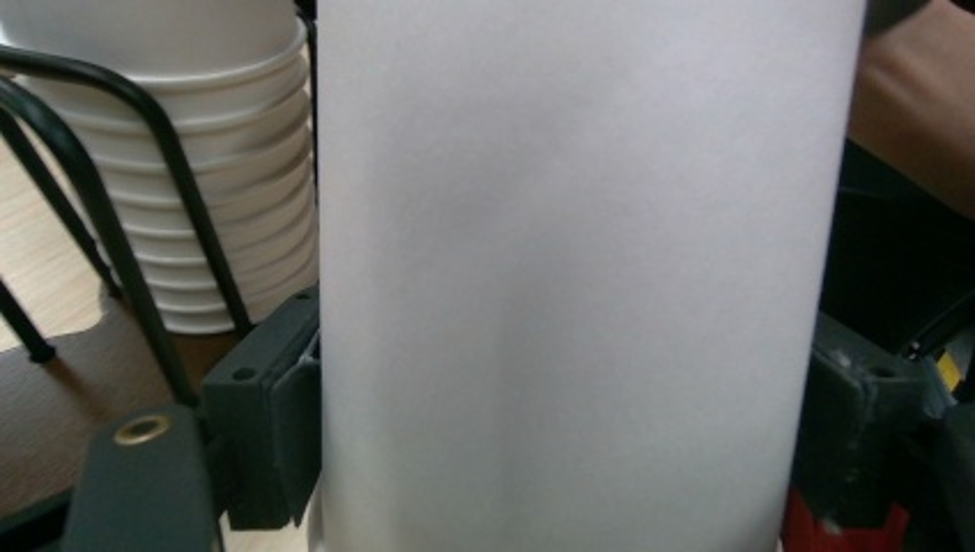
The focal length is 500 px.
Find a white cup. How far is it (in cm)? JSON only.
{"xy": [587, 263], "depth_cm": 5.1}
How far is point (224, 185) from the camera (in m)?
0.172
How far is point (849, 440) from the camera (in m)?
0.064
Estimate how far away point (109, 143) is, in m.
0.154
